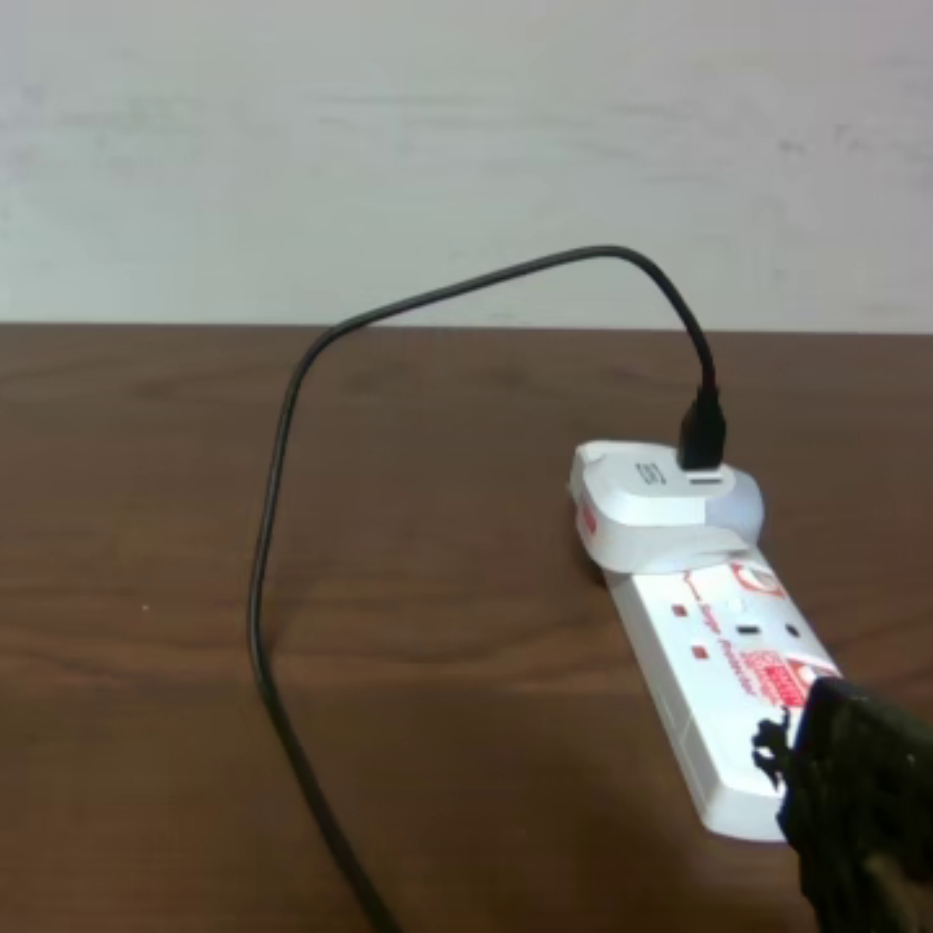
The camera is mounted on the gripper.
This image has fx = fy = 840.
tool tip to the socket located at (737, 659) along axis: 172 mm
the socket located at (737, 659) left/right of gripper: right
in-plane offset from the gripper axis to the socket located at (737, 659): right: 136 mm, then down: 117 mm
